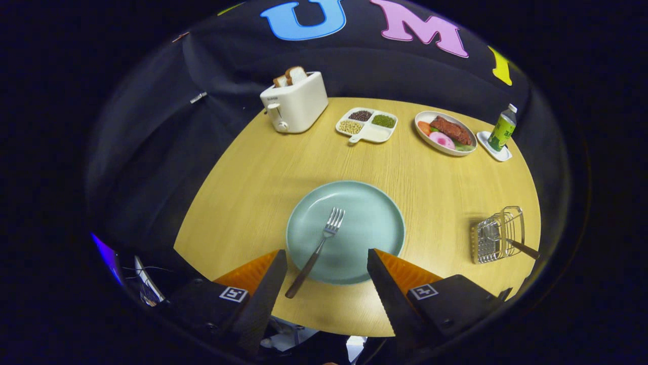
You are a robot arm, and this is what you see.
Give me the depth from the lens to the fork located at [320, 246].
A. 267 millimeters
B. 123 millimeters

A

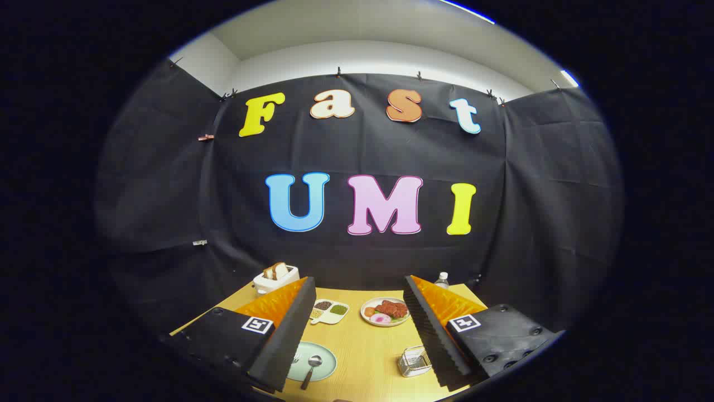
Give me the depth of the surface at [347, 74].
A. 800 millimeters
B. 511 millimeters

A

